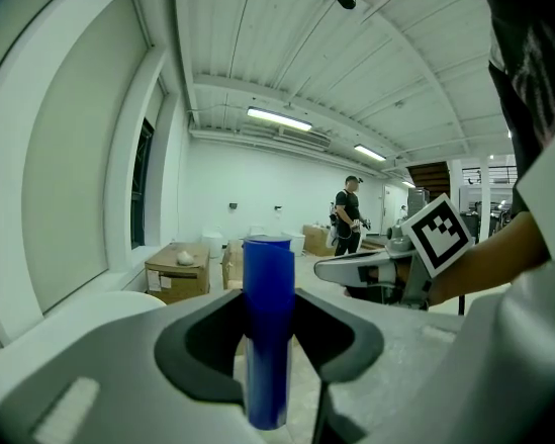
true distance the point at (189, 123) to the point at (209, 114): 0.43 metres
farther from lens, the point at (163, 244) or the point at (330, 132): the point at (330, 132)
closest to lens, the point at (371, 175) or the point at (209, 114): the point at (209, 114)
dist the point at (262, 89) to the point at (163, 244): 2.53 metres
